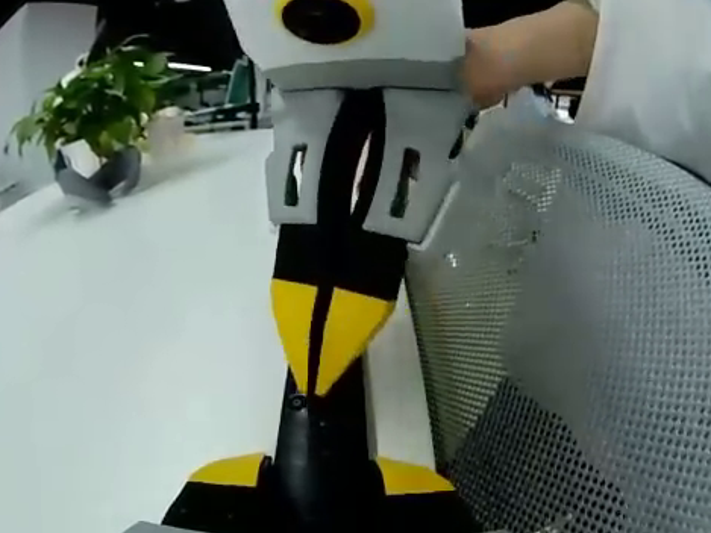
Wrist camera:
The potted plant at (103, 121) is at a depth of 40.2 cm.
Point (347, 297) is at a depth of 11.2 cm.
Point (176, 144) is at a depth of 54.3 cm.
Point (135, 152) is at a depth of 45.1 cm.
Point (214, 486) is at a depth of 6.8 cm.
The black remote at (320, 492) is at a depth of 8.5 cm.
